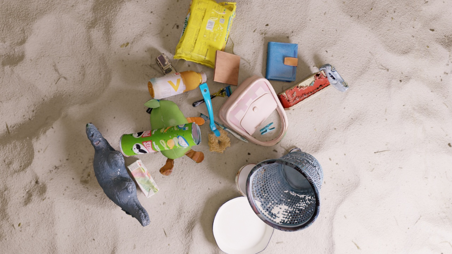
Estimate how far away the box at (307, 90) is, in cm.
109.4
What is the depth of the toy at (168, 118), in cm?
104.4
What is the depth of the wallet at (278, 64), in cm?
111.8
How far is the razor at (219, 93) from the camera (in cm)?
109.4
